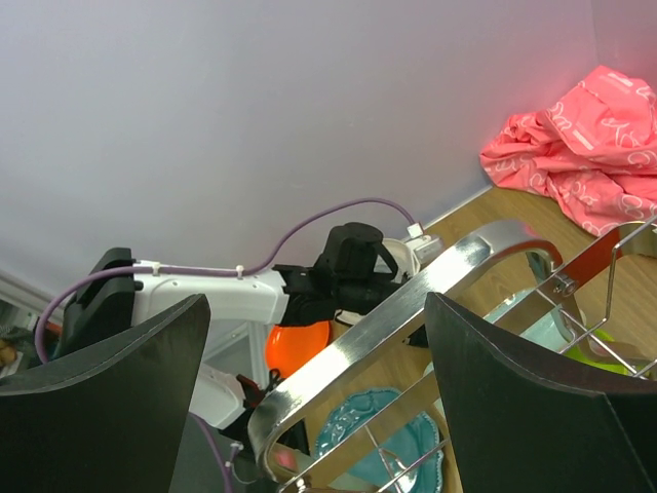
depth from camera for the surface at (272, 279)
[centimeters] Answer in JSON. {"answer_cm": 50.0}
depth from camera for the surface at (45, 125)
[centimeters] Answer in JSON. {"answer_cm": 56.2}
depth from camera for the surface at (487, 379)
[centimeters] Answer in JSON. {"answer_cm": 8.8}
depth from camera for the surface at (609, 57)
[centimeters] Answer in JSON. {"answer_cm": 65.3}
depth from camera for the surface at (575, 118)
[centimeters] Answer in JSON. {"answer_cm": 56.6}
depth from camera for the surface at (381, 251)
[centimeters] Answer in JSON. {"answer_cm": 52.8}
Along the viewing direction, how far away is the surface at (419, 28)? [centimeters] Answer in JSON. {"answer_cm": 58.8}
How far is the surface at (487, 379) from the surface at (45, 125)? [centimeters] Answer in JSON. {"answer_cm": 67.5}
